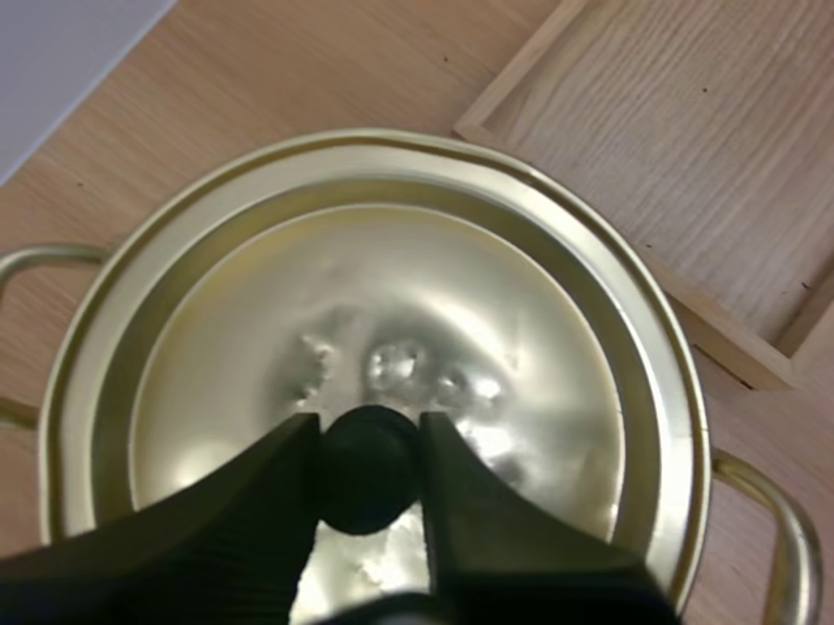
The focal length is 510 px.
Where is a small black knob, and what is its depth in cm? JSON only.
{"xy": [369, 479], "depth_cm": 11.3}
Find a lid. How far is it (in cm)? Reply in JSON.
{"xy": [445, 300], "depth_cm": 14.2}
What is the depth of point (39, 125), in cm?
22.3
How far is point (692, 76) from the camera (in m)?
0.215
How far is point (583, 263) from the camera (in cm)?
13.5
